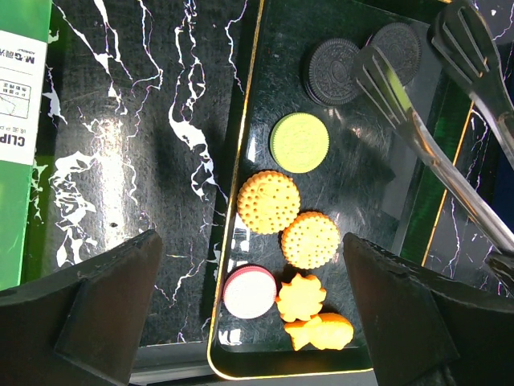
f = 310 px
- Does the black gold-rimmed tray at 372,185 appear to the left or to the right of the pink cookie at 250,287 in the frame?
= right
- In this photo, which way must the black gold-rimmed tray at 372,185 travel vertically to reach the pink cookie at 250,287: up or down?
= down
